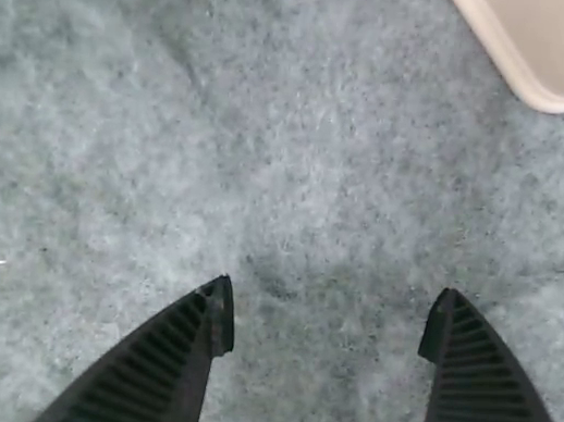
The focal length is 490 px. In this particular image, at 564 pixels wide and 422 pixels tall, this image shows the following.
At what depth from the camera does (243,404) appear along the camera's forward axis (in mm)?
142

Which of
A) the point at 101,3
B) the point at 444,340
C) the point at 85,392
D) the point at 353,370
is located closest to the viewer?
the point at 85,392

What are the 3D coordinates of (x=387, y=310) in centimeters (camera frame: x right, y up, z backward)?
(3.2, -3.0, -14.9)

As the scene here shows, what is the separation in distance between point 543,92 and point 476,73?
0.83 inches

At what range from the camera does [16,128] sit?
125 mm

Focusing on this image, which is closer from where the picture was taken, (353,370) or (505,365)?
(505,365)

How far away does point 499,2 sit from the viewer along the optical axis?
137mm

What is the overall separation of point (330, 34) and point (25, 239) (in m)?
0.10

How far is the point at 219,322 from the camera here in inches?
4.51

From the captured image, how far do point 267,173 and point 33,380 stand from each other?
8.4 centimetres

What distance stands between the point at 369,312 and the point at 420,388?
0.098 ft

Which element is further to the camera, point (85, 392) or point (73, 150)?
point (73, 150)

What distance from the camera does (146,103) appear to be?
13.1 centimetres

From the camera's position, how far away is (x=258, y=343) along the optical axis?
142 millimetres

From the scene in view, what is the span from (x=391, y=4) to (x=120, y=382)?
123 millimetres

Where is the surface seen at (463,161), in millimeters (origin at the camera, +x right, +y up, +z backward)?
(56, 15, -153)

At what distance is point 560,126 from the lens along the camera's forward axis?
0.16m

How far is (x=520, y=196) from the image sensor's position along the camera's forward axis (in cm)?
15.7

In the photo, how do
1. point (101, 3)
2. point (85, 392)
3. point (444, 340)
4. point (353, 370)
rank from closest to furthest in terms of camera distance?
point (85, 392) < point (444, 340) < point (101, 3) < point (353, 370)

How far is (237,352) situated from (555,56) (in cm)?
12.0

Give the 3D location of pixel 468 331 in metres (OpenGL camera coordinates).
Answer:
(0.041, -0.027, -0.109)

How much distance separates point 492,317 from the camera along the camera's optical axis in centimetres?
15.7

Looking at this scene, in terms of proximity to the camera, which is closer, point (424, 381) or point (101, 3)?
point (101, 3)
